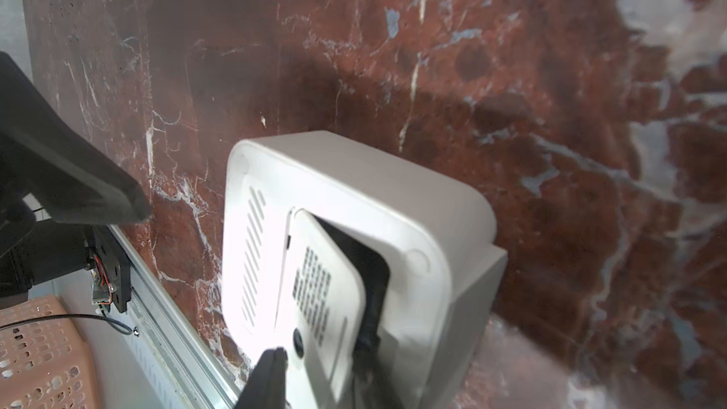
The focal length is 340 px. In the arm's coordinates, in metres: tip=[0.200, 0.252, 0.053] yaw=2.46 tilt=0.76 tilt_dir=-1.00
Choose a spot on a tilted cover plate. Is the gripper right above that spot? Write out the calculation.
Tilted cover plate: pixel (316, 301)
Spot straight below the gripper: (319, 362)
Offset right in the picture: about -0.004 m
Offset up in the picture: about 0.016 m
Picture right, in the arm's axes = (cos(yaw), sin(yaw)) = (cos(2.46), sin(2.46)) = (-0.777, 0.630)
Picture up, in the arm's axes = (-sin(yaw), cos(yaw)) = (-0.630, -0.777)
Move = offset right * picture right + offset up * picture up = -0.004 * (-0.777, 0.630) + 0.016 * (-0.630, -0.777) = (-0.007, -0.015) m
Target = tip + move = (0.200, 0.252) + (-0.007, -0.015) = (0.193, 0.237) m
Length of the move = sqrt((-0.007)^2 + (-0.015)^2) = 0.017 m
Lined up (within 0.02 m)? 0.017 < 0.02, so yes
